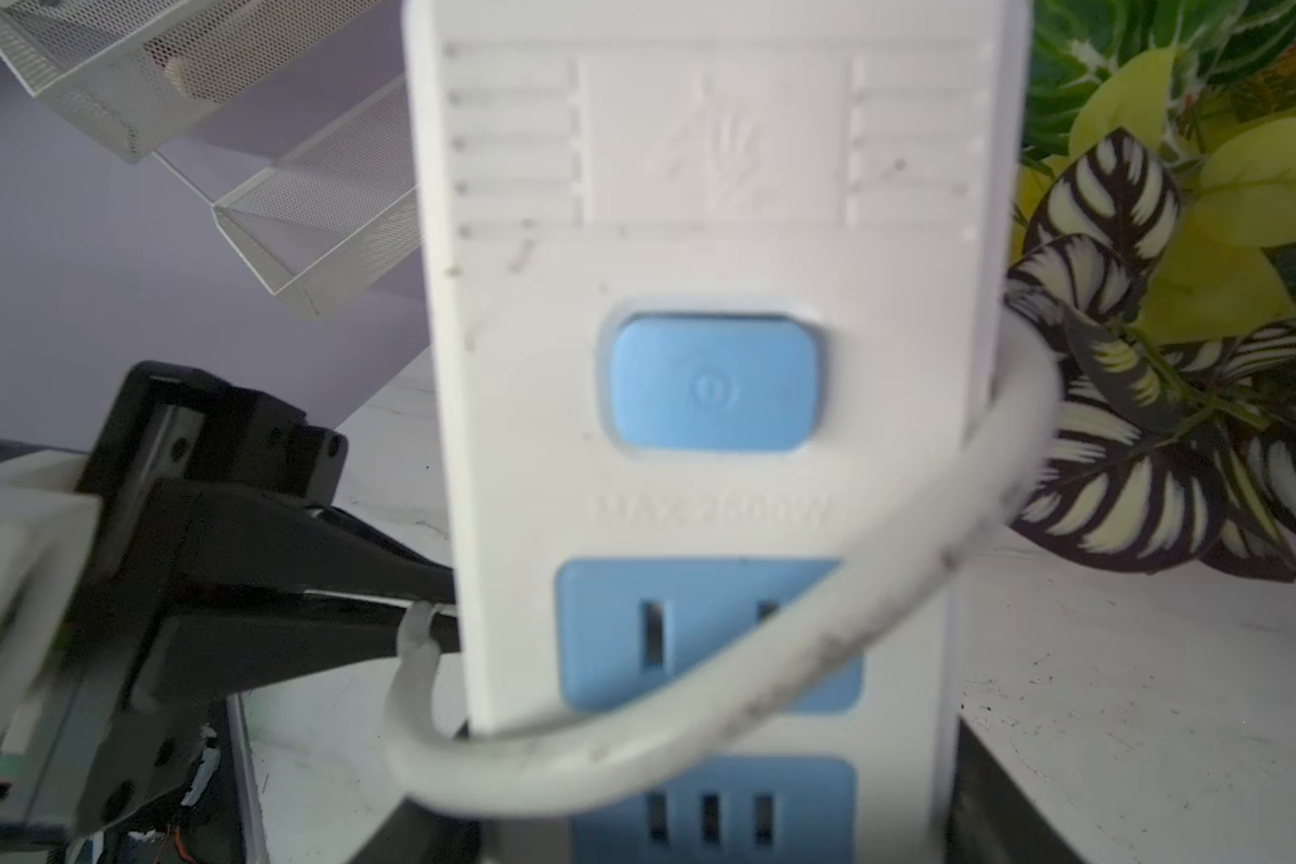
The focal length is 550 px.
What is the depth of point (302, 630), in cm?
14.2
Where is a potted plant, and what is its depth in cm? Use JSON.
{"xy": [1257, 269], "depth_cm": 15.6}
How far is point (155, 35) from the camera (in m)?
0.37
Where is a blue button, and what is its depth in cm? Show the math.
Pixel: (712, 378)
Endpoints: (610, 382), (819, 384)
Size in the image = √((819 - 610)² + (384 - 382)²) = 209 px
Real size ≈ 2.1 cm
Depth = focal length × real size / size in the image = 550 × 2.1 / 209 = 5.5 cm
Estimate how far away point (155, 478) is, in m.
0.14
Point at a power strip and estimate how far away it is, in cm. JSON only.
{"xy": [718, 140], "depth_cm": 5.1}
